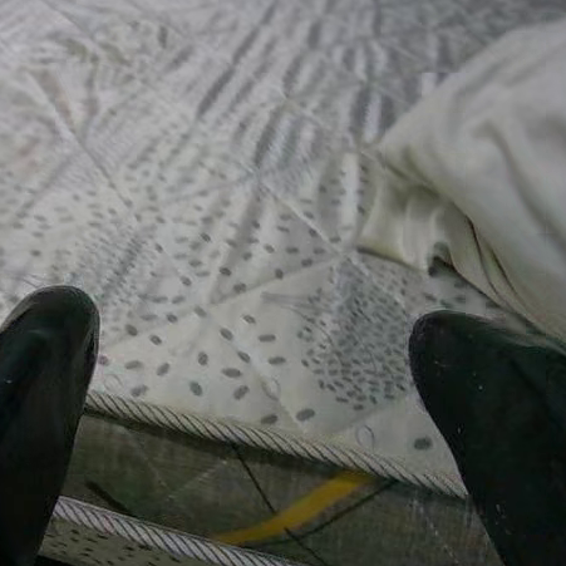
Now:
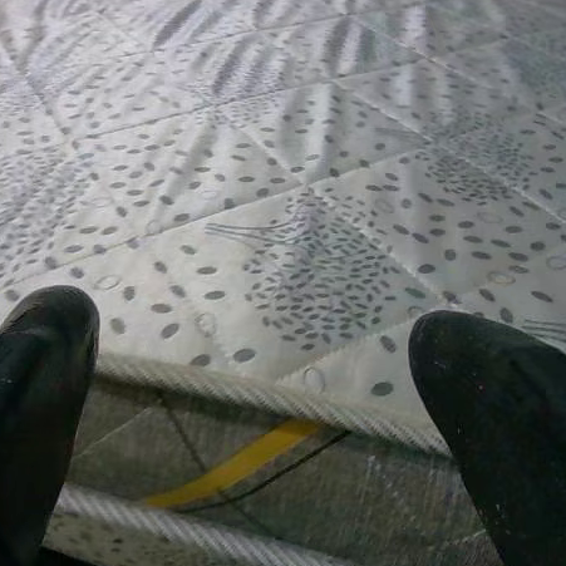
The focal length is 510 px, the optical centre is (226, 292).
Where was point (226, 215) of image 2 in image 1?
[278, 284]
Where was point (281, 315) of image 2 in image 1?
[334, 379]
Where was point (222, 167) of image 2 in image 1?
[270, 238]
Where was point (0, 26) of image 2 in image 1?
[57, 98]
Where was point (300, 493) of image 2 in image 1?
[355, 532]
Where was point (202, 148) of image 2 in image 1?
[250, 220]
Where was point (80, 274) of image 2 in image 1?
[158, 341]
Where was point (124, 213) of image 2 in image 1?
[189, 283]
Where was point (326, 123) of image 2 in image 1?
[357, 193]
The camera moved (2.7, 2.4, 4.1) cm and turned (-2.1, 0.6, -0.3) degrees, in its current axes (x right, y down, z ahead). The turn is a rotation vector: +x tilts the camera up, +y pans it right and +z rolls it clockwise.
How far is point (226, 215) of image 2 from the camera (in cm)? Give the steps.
Same point in image 1: (278, 284)
Lens distortion: small
Corrected for the turn = (278, 284) rotated by (2.1, -0.6, 0.3) degrees = (273, 266)
Shift in y = 266 - 215 = 51 px
Pixels from centre = 266 - 292 = -26 px
Depth = (focal length * move down - pixels from centre * move ahead) / shift = (510 * 2.4 - (-26) * 4.1) / 51 = (1224 - (-106.6)) / 51 = 1330.6 / 51 = 26.1 cm
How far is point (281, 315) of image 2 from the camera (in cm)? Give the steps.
Same point in image 1: (334, 379)
Lens distortion: small
Corrected for the turn = (334, 379) rotated by (2.1, -0.6, 0.3) degrees = (327, 360)
Shift in x = 327 - 281 = 46 px
Pixels from centre = 327 - 226 = 101 px
Depth = (focal length * move right - pixels from centre * move ahead) / shift = (510 * 2.7 - 101 * 4.1) / 46 = (1377 - 414.1) / 46 = 962.9 / 46 = 20.9 cm
